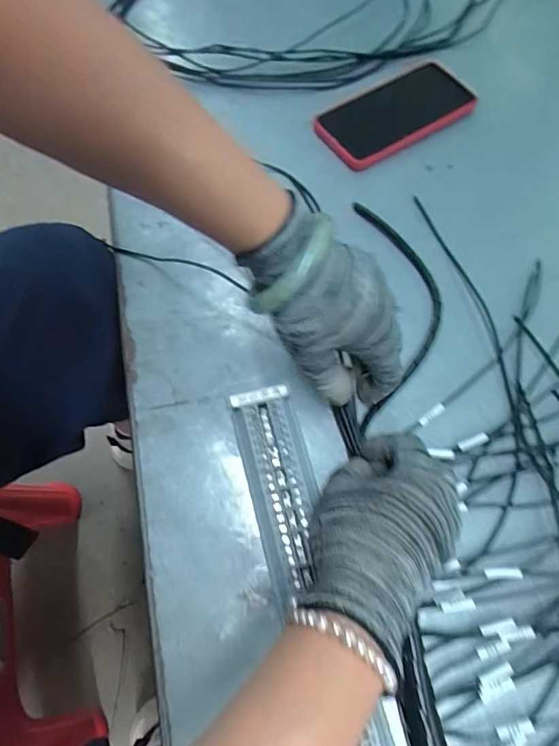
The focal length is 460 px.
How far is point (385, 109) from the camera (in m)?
0.488
